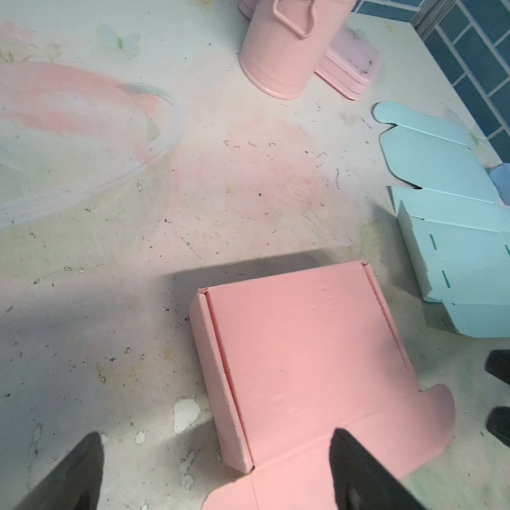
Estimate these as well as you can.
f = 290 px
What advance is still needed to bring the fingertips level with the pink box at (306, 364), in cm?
8.6
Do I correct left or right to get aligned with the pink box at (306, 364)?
right
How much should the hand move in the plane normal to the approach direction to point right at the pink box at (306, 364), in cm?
right 6.4, down 4.8
